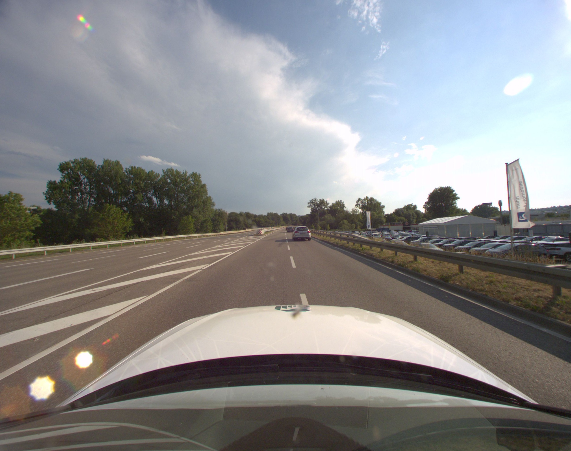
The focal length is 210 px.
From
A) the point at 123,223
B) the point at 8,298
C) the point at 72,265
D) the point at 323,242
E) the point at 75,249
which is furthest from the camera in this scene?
the point at 123,223

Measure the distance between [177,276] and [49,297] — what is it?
2.73m

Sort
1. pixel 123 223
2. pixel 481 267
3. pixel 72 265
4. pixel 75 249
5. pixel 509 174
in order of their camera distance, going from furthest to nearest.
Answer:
pixel 123 223
pixel 75 249
pixel 509 174
pixel 72 265
pixel 481 267

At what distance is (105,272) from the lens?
8052mm

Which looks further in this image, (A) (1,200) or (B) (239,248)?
(A) (1,200)

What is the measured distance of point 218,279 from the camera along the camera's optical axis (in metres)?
6.33

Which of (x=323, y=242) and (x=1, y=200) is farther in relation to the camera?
(x=1, y=200)

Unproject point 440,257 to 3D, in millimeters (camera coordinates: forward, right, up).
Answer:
(6062, 4297, -921)

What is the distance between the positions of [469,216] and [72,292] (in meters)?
60.3

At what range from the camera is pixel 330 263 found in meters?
8.70

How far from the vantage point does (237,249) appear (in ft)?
48.5

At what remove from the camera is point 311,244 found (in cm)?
1773

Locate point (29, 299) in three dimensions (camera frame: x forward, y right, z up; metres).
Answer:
(4.90, -5.97, -1.70)

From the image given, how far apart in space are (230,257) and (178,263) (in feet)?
7.63

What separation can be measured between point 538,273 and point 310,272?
5007 millimetres

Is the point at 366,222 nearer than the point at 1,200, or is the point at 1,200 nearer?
the point at 1,200

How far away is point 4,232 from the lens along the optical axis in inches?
973

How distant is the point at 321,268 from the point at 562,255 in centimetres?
2466

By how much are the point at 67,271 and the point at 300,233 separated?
51.2 feet

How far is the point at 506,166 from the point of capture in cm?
1355

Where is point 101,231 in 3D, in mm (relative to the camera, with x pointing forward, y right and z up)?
(40972, -36100, -1396)

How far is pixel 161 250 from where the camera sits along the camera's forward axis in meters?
16.8

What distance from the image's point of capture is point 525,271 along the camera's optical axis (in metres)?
3.95
